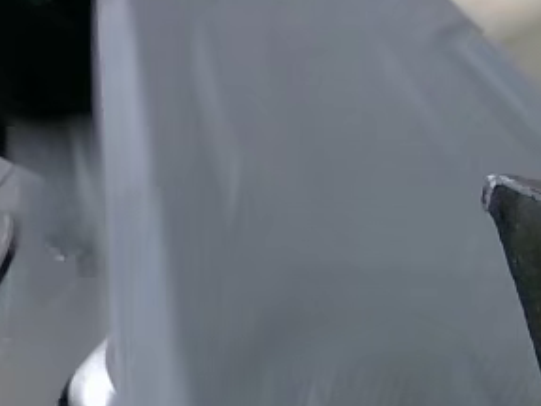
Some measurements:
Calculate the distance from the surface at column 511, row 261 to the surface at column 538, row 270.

around 0.8cm

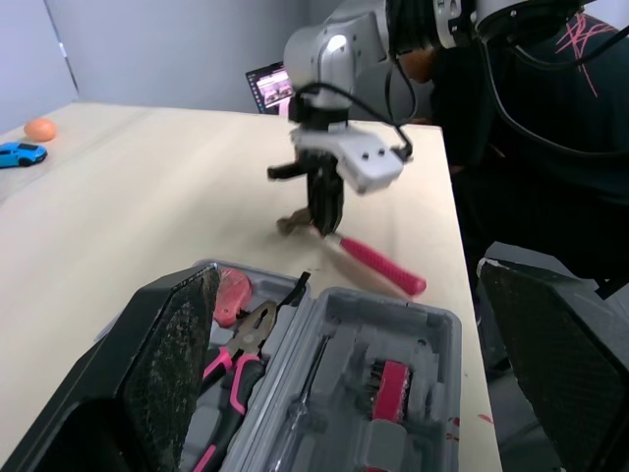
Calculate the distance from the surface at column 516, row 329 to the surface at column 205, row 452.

around 20.5cm

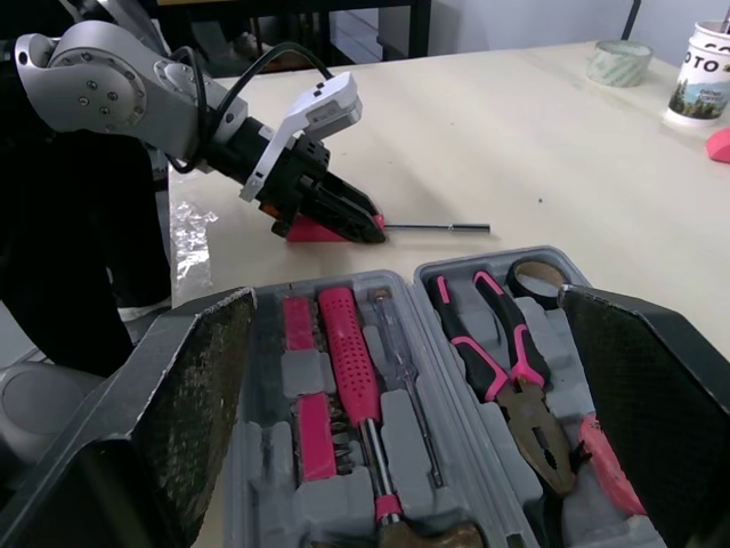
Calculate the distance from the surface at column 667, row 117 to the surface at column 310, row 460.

around 61.6cm

